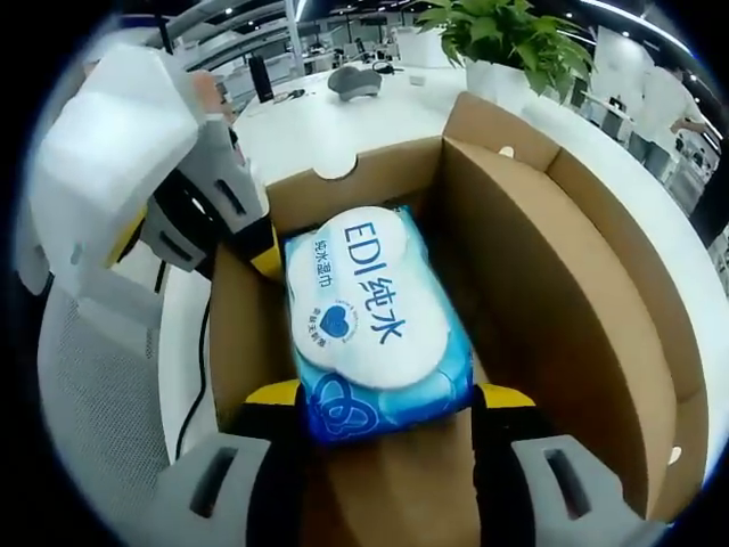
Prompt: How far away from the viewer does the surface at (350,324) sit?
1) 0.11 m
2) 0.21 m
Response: 1)

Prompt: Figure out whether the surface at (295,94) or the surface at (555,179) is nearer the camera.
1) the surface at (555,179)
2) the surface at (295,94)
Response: 1)

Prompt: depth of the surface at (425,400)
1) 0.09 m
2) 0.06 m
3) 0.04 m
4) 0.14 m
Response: 1)

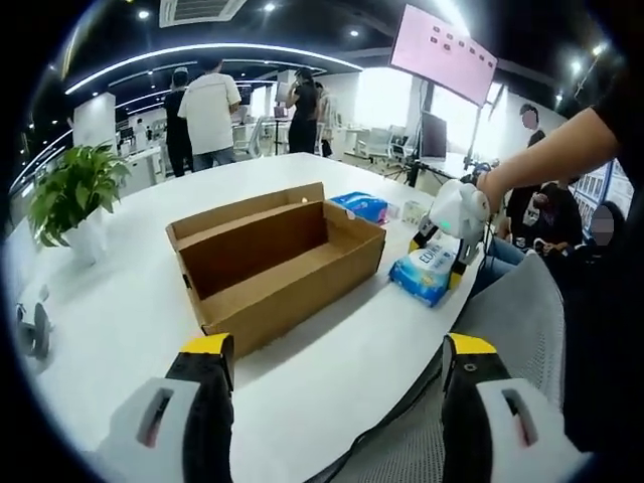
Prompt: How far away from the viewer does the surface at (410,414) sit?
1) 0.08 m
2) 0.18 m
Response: 2)

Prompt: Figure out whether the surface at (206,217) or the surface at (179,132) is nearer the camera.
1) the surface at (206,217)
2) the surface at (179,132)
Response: 1)

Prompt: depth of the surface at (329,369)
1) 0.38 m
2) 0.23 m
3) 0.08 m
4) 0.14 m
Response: 2)

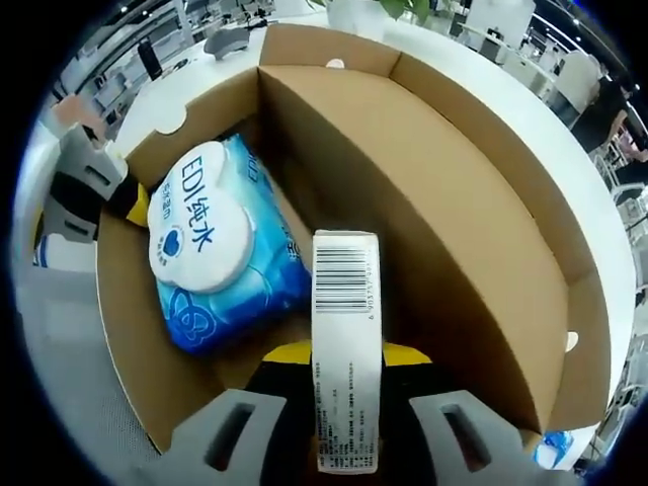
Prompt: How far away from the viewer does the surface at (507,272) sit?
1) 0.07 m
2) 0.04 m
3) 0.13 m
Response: 1)

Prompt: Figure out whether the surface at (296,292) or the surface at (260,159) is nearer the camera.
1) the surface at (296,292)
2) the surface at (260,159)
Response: 1)

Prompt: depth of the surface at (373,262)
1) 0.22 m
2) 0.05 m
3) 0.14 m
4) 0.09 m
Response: 4)

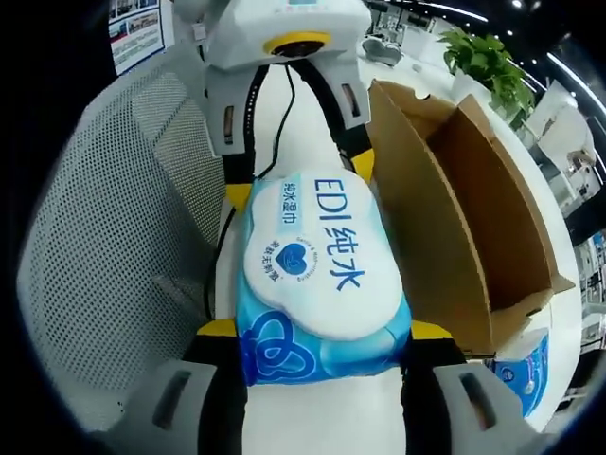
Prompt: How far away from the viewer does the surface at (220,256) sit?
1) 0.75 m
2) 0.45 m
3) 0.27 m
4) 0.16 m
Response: 4)

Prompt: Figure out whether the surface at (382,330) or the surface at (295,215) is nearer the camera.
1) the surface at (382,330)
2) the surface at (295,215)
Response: 1)

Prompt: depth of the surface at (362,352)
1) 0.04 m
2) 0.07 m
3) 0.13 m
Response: 2)

